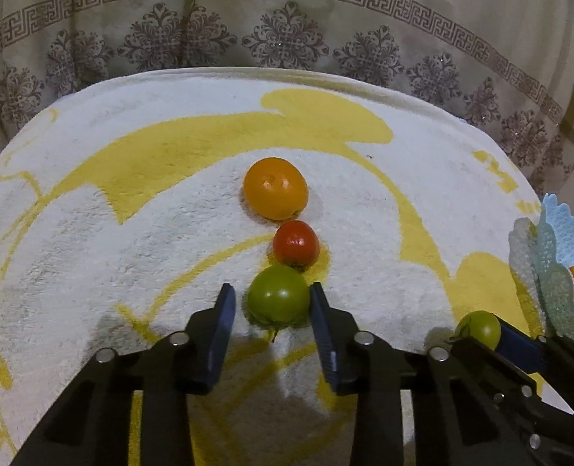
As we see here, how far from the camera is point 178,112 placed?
208 mm

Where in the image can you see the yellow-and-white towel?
(67, 200)

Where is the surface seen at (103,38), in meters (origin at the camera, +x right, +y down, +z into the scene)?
(-0.285, -0.309, 0.232)

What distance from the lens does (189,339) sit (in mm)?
77

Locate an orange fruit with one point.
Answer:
[275,188]

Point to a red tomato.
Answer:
(296, 247)

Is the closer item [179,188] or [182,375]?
[182,375]

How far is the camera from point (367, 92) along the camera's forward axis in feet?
1.028

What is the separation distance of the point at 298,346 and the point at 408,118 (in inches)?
12.80

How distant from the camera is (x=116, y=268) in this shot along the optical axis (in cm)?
11.6

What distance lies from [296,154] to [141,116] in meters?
0.154

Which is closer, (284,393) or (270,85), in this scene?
(284,393)

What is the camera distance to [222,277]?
5.15 inches

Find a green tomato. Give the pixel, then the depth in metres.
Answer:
(278,297), 0.109 metres

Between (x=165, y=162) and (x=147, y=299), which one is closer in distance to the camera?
(x=147, y=299)

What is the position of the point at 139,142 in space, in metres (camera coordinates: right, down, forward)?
(-0.119, -0.073, 0.172)

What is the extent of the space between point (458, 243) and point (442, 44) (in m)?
0.409

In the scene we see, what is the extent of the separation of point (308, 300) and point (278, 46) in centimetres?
39.3

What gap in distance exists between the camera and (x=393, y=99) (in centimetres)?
31.5

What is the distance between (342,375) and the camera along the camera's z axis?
6.7cm

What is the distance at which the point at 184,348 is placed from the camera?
2.88 inches
